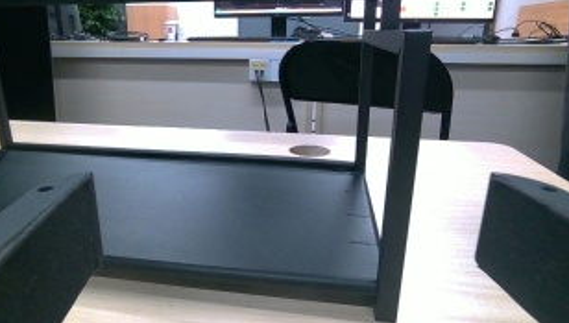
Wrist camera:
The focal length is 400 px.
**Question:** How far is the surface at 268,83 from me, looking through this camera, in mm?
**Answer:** ~1620 mm

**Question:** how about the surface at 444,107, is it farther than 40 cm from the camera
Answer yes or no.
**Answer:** yes

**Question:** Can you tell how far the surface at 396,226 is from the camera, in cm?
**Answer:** ~18.7 cm

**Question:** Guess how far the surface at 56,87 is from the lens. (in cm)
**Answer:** ~171.9 cm

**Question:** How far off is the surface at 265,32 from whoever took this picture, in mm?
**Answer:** ~2183 mm

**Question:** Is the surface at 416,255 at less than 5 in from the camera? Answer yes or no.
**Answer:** no

